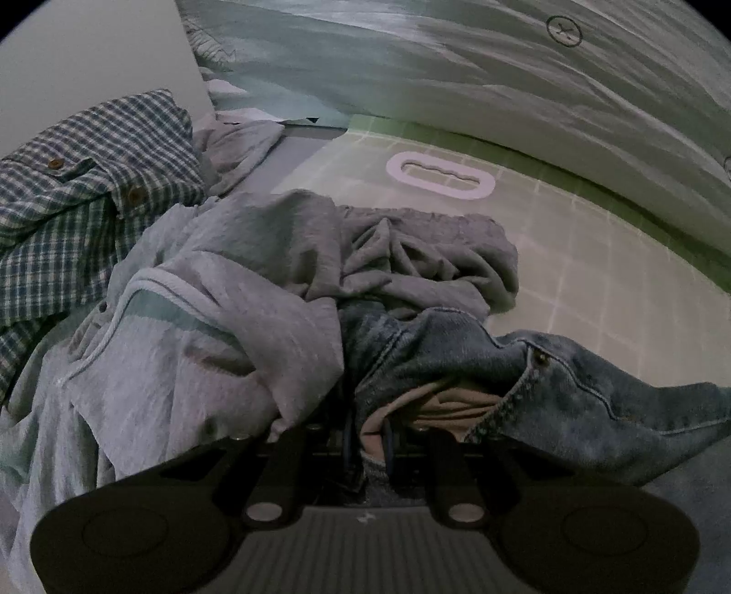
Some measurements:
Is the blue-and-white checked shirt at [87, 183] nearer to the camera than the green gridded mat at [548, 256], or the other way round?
The blue-and-white checked shirt.
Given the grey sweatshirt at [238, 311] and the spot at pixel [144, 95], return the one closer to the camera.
The grey sweatshirt at [238, 311].
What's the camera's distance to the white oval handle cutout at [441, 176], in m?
0.270 metres.
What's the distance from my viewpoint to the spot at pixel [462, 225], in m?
0.205 metres.
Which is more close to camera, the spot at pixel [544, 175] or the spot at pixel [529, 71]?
The spot at pixel [529, 71].
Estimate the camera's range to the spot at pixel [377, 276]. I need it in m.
0.158 metres.
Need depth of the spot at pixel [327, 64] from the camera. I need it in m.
0.275 metres.
